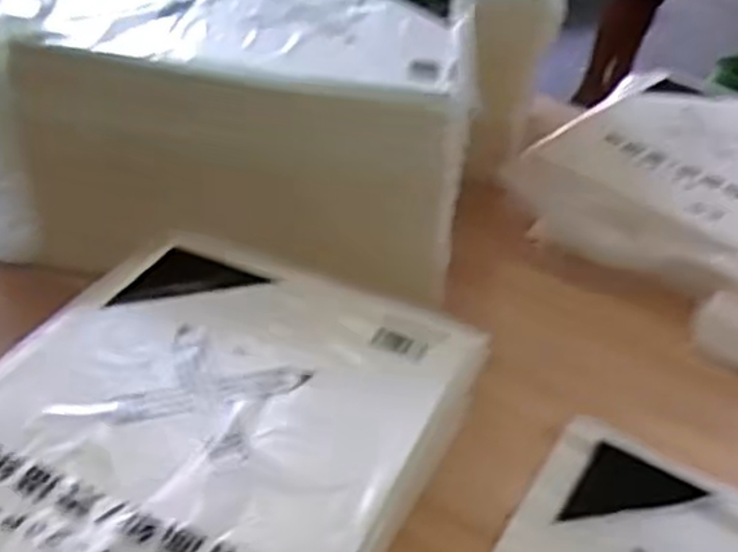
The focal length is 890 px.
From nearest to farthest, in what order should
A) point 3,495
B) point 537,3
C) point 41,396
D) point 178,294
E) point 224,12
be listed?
1. point 3,495
2. point 41,396
3. point 178,294
4. point 224,12
5. point 537,3

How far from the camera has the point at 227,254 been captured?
81.8 cm

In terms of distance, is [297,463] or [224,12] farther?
[224,12]

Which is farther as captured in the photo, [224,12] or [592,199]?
[592,199]

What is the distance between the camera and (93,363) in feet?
2.232

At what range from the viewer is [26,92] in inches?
36.24

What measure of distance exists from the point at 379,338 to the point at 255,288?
0.123 metres

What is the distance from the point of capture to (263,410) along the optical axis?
2.190ft

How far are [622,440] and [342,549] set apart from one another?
38.9 centimetres

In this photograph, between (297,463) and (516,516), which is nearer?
(297,463)

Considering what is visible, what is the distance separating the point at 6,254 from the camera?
101.3 centimetres

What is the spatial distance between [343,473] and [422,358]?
0.145 meters

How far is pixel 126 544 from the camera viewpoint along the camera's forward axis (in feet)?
1.831

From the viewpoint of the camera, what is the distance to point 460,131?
856 millimetres

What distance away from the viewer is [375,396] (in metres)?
0.689

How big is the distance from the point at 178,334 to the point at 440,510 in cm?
27.2

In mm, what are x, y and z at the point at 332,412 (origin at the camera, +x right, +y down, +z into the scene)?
(-28, 103, 673)

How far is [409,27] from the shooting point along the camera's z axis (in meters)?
0.988

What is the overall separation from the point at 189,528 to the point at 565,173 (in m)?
0.796

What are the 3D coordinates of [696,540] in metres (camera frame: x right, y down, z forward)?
(0.289, 0.233, 0.775)

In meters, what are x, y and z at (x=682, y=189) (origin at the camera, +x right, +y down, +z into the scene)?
(0.397, -0.109, 1.134)

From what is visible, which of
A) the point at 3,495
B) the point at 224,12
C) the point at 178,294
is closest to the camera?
the point at 3,495

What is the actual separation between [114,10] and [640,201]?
66.8 centimetres
